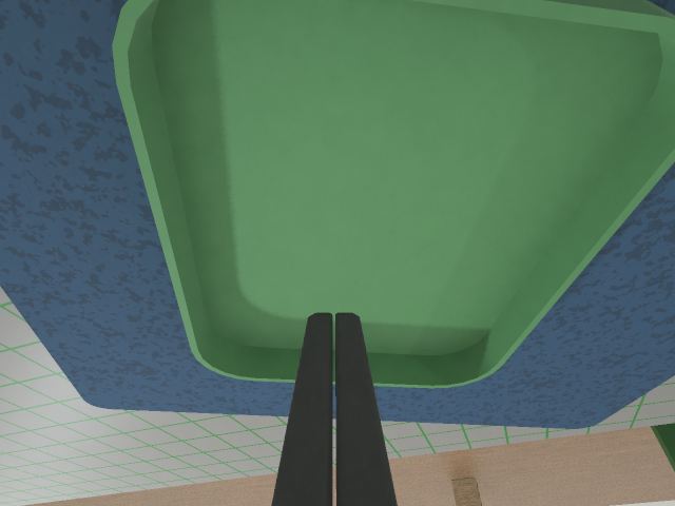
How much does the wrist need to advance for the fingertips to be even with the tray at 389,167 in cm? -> Approx. 6.4 cm.
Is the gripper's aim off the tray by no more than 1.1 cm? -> no
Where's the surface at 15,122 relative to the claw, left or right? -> From what I can see, left.
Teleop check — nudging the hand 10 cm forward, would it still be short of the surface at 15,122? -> no
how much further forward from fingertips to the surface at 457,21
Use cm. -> Approx. 6.4 cm.
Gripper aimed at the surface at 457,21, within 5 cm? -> no
